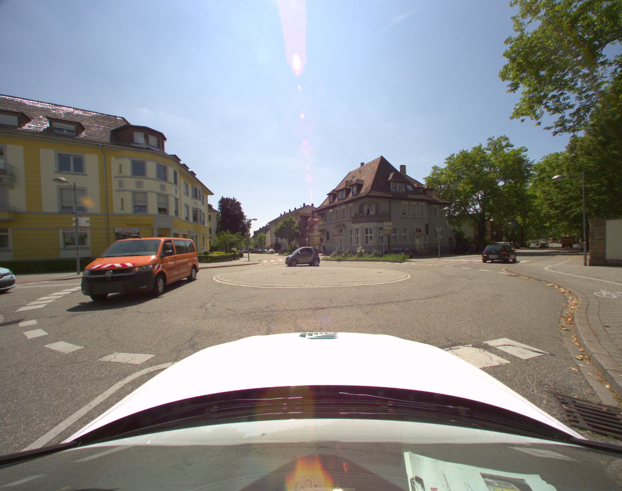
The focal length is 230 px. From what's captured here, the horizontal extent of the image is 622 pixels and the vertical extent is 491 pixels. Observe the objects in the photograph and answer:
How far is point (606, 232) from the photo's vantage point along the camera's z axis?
44.6 ft

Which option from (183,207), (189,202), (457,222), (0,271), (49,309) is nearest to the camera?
(49,309)

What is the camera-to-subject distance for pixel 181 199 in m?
29.2

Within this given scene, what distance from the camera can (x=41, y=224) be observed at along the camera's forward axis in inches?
771

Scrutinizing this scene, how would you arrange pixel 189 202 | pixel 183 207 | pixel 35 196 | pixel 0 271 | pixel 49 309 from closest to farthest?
pixel 49 309, pixel 0 271, pixel 35 196, pixel 183 207, pixel 189 202

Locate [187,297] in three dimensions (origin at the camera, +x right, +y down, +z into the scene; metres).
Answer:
(-3.90, 1.60, 7.10)

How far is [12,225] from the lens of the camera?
18.8m

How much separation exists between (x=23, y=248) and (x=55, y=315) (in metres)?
22.2

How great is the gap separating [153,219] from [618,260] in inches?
1373

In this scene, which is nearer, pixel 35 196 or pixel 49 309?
pixel 49 309

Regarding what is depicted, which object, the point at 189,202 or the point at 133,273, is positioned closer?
the point at 133,273

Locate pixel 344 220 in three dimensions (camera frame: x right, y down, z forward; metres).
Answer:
(4.65, -3.63, 36.58)

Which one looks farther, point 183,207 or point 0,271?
point 183,207

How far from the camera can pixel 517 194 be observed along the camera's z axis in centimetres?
3572

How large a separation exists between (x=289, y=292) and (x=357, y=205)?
1094 inches

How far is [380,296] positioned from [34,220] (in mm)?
28571

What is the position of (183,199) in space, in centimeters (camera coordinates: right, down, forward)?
(-1697, -566, 2999)

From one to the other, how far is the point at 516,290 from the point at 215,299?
9187mm

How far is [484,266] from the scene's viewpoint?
50.6ft

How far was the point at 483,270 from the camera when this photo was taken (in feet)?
42.7

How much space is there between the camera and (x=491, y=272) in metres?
12.0

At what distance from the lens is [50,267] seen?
1571 cm

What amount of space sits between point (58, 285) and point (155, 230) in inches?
539
